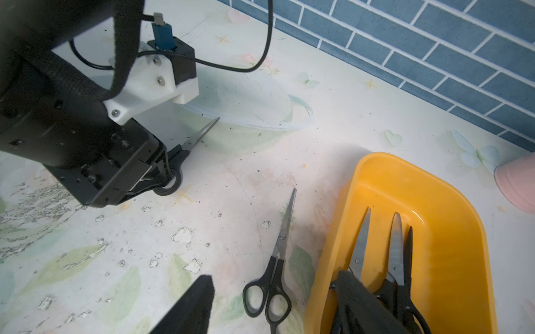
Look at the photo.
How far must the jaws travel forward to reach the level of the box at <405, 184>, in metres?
approximately 0.173 m
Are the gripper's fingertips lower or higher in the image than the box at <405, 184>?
lower
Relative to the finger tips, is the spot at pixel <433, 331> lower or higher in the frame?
lower
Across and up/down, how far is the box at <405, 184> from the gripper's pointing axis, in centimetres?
19.2 cm right, then 4.8 cm down
